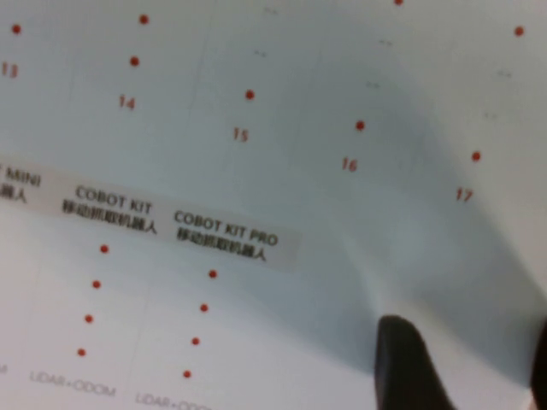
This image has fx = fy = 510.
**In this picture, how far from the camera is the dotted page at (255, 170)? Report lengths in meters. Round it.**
~0.13 meters

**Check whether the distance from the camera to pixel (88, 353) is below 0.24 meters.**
yes

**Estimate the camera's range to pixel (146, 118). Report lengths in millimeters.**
~125 millimeters

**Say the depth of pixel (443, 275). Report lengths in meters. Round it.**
~0.13 meters

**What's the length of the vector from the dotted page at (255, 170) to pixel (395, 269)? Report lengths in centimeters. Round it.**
~4 centimeters

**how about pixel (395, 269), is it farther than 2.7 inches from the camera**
yes

